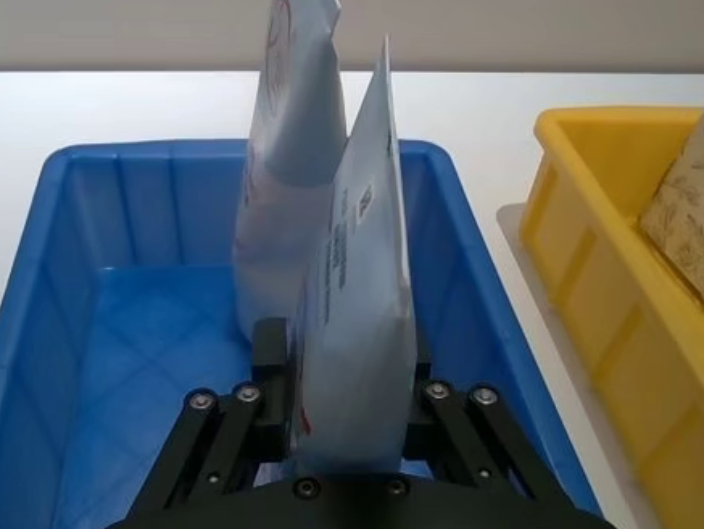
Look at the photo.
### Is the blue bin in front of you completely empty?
No, there are white packages standing in it.

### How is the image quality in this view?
Slightly soft and low-resolution

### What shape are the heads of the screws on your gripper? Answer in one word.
Round

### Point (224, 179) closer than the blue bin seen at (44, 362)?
no

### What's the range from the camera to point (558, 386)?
12.1 inches

